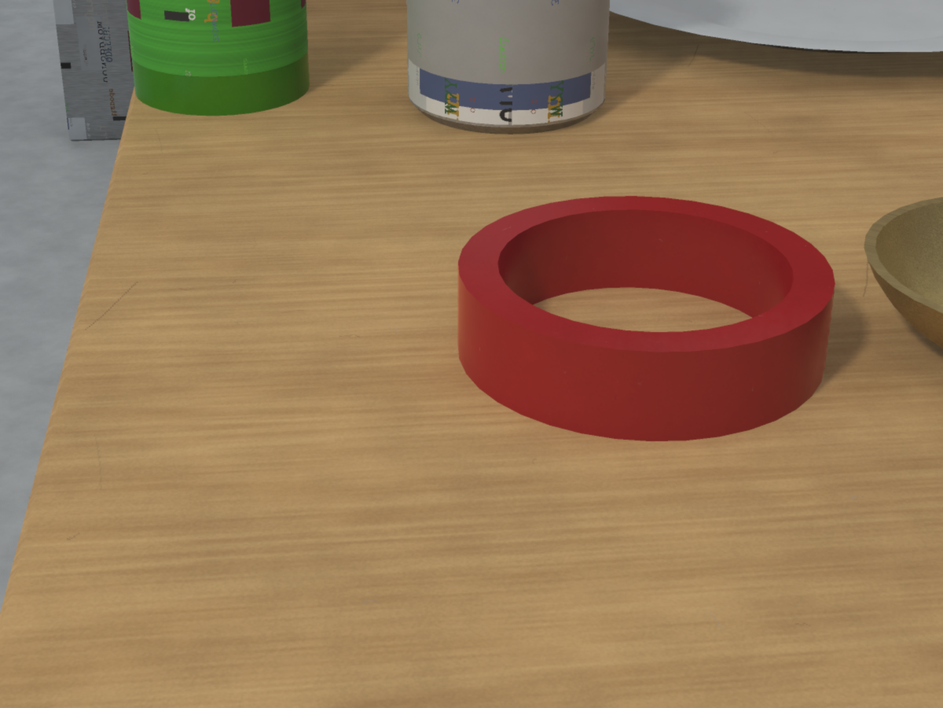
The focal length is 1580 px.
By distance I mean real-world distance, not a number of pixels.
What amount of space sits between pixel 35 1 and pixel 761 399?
131.99 inches

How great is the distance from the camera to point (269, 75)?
58.4 centimetres

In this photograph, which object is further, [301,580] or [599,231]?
[599,231]

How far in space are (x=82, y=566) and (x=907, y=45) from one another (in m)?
0.42

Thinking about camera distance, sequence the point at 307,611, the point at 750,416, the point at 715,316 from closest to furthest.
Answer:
1. the point at 307,611
2. the point at 750,416
3. the point at 715,316

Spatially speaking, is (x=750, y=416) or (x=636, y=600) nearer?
(x=636, y=600)

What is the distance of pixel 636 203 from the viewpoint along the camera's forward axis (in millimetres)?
446

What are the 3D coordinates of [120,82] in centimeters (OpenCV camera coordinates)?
(-58.7, -45.3, 264.2)

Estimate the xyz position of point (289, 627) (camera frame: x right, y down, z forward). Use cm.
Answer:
(-3.6, 5.4, 31.2)

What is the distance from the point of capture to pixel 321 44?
665 mm

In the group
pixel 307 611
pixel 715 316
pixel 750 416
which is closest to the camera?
pixel 307 611

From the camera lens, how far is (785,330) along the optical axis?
14.80 inches

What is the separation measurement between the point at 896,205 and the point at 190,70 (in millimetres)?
254

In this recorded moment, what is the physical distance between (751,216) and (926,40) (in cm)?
24.3

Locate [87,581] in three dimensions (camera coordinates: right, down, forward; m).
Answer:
(-0.079, 0.047, 0.325)

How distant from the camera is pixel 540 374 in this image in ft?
1.24

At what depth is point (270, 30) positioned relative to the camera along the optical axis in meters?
0.58

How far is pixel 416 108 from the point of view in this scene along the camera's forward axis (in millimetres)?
591

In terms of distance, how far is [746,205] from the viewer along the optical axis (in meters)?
0.51

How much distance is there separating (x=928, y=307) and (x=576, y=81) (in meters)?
0.21

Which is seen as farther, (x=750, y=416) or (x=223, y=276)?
(x=223, y=276)

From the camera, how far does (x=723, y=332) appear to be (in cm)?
37.5
